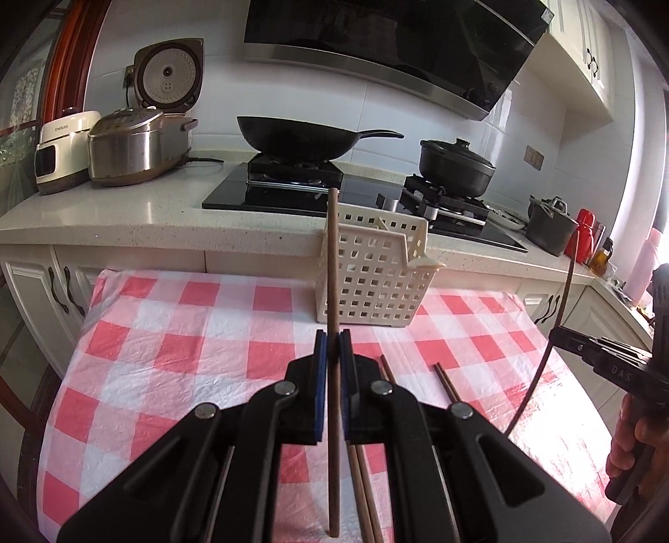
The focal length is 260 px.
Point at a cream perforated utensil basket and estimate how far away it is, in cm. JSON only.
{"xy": [386, 272], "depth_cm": 31.1}
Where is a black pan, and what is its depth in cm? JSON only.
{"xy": [287, 140], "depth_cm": 46.2}
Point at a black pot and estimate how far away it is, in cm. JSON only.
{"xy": [451, 166], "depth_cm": 58.5}
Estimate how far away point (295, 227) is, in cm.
37.2
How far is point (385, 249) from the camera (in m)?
0.29
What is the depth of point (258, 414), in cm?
6.4
